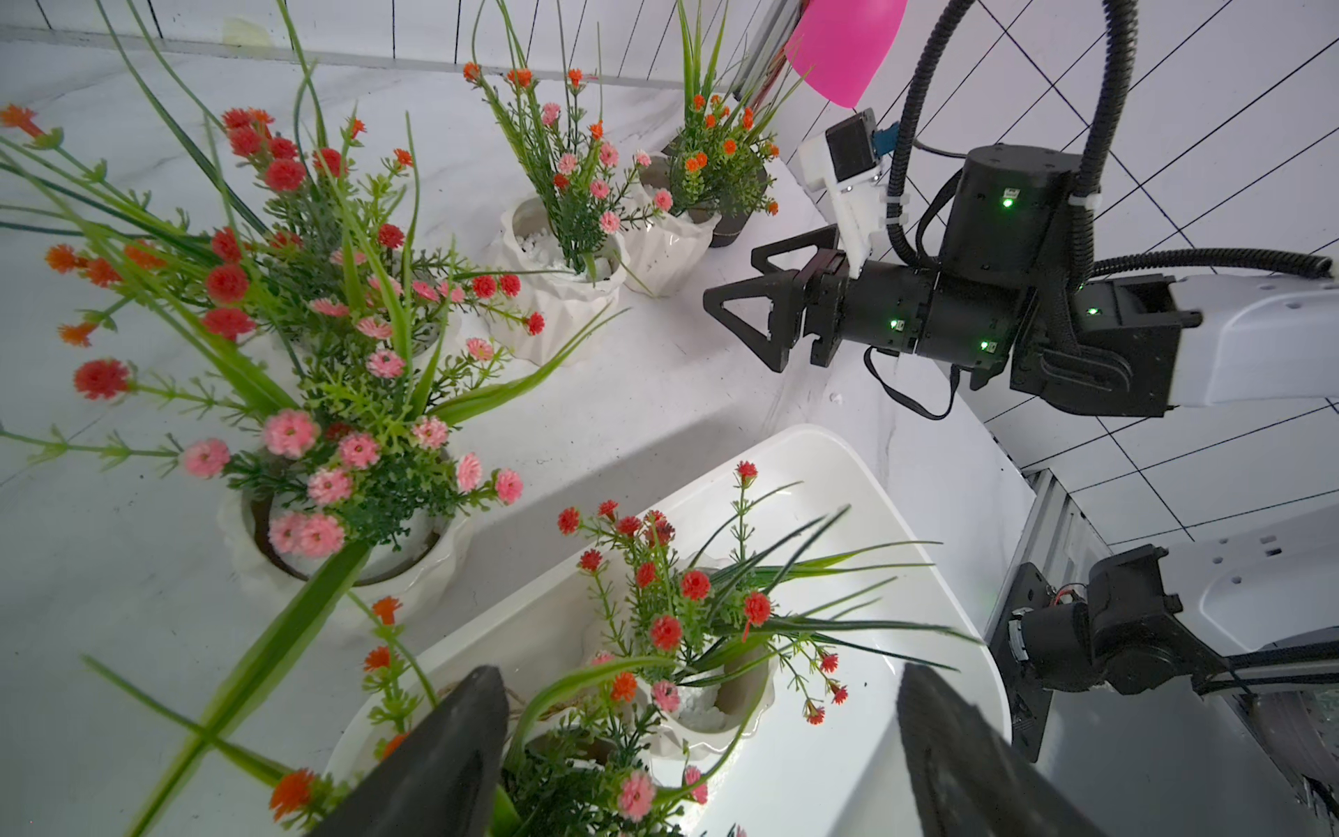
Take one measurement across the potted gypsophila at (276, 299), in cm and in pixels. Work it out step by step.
Actual span ≈ 15.6 cm
Opposite edges: (271, 606), (280, 135)
Span in the image = sqrt((280 - 271)^2 + (606 - 135)^2) = 471 px
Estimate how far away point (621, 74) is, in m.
0.60
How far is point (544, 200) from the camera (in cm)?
27.8
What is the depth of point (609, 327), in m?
0.40
